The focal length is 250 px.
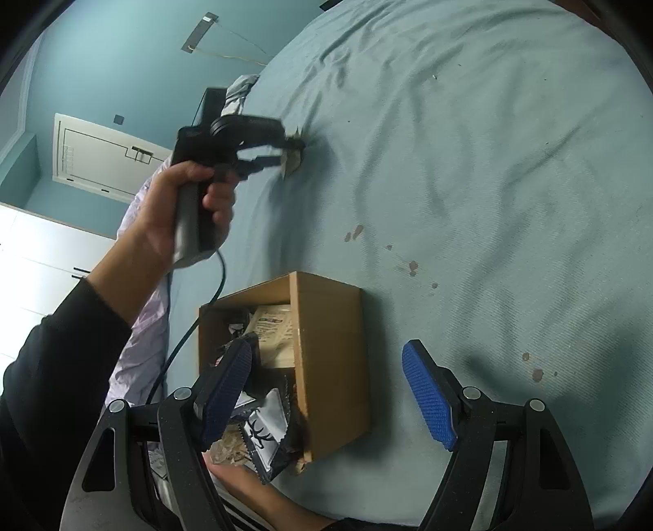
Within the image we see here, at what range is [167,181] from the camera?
0.638 feet

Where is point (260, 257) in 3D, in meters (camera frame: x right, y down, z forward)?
(-0.088, -0.026, 0.331)

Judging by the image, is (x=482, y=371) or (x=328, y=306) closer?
(x=482, y=371)

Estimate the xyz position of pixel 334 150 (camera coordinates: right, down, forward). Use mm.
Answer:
(9, -148, 269)

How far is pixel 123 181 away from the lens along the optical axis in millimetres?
1802

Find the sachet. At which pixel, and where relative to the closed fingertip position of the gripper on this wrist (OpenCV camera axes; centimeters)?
[292,161], offset (-4.9, -19.7, 19.0)

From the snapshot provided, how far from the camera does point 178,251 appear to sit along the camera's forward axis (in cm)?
19.7

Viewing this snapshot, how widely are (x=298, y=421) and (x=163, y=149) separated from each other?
8.000 feet

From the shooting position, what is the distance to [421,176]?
0.186 metres

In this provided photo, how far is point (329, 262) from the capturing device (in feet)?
0.797

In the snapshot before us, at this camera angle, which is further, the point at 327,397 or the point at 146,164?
the point at 146,164

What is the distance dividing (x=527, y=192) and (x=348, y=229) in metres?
0.160

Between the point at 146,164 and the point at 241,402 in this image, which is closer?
the point at 241,402

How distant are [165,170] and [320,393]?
0.239 metres

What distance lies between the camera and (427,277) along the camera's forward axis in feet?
0.564

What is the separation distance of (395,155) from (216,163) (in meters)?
0.178

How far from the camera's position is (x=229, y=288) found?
14.97 inches

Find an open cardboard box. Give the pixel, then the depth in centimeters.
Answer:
[330, 347], 16.8 centimeters

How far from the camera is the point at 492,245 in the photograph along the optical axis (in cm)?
14.0
